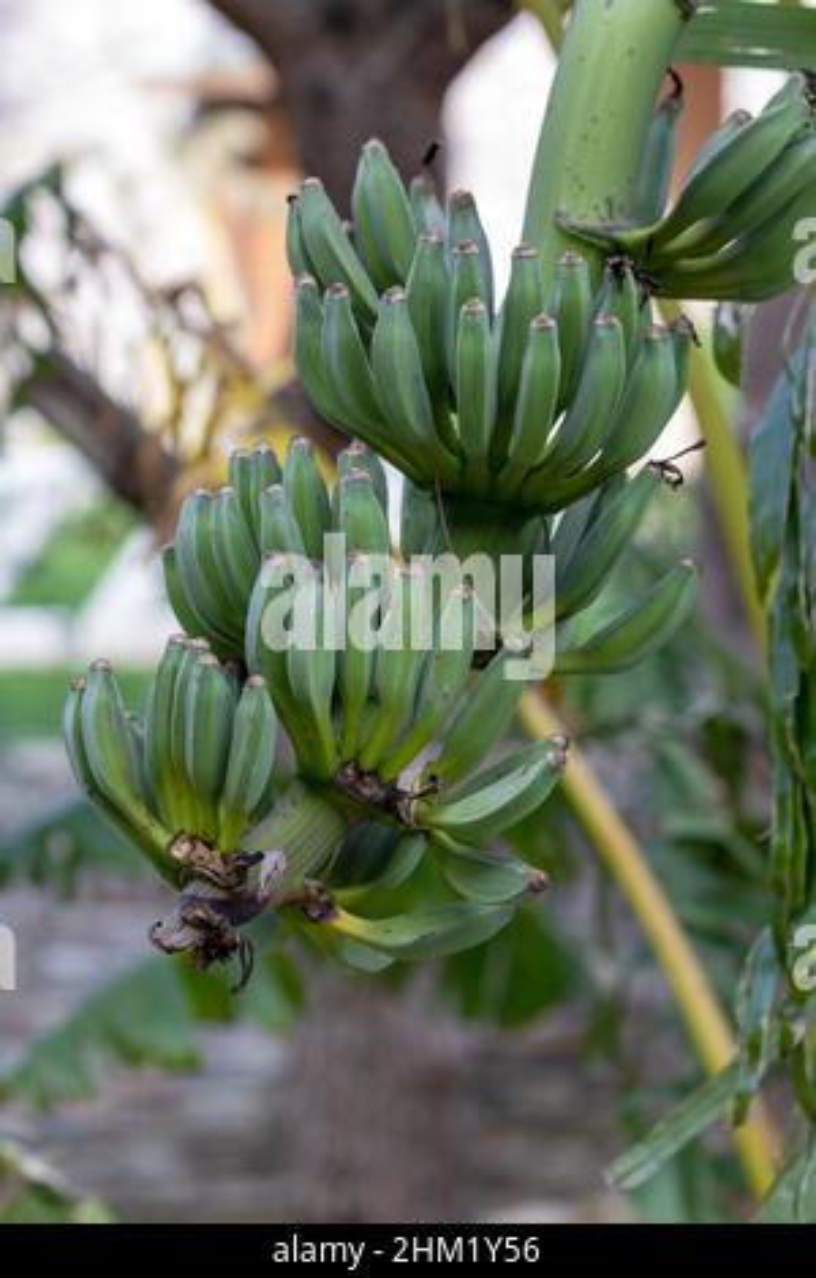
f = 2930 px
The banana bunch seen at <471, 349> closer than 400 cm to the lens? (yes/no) yes
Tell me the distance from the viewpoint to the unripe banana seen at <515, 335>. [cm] Approximately 185.2 cm.
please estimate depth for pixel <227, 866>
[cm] Looks like 174.1 cm.
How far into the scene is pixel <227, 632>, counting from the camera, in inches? It's about 73.9 in away.
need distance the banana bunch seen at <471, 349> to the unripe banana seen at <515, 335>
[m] Just about 0.035 m.
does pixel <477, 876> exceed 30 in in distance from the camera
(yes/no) yes
